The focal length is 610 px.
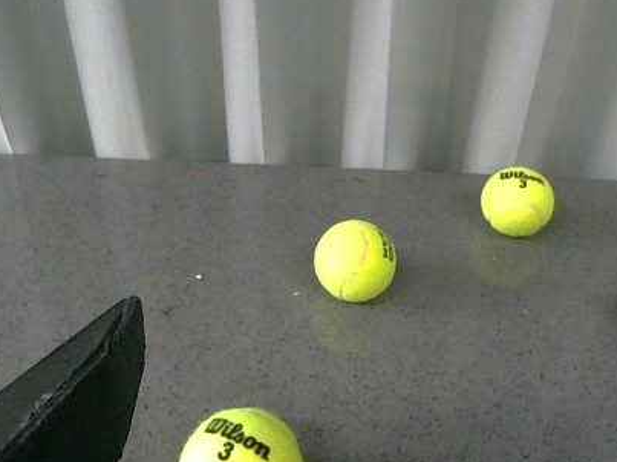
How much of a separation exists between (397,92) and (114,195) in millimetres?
316

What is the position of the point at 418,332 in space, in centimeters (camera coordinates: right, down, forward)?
(8.8, 8.0, 48.6)

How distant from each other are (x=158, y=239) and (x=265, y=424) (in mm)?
280

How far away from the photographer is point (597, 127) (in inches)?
27.00

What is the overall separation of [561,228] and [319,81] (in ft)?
0.987

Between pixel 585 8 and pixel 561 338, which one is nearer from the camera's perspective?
pixel 561 338

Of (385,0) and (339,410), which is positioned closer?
(339,410)

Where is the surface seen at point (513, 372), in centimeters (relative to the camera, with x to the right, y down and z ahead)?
(15.3, 10.5, 45.4)

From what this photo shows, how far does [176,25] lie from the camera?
2.110ft

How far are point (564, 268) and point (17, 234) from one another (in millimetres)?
509

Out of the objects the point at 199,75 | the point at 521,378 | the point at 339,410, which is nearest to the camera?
the point at 339,410

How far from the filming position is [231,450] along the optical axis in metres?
0.324

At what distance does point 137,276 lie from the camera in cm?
53.2

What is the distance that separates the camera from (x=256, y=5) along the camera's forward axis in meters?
0.585

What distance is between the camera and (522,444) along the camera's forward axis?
0.402 metres

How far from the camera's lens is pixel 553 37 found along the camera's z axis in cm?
60.6

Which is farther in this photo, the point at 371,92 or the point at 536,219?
the point at 371,92

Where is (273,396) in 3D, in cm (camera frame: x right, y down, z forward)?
(-2.4, 11.4, 42.9)

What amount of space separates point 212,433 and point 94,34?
1.468 ft

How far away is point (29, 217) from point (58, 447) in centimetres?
57.7

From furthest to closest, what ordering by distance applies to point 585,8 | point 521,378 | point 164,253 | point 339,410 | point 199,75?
point 199,75, point 585,8, point 164,253, point 521,378, point 339,410

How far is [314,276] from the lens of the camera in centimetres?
53.9

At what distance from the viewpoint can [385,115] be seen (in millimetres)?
658
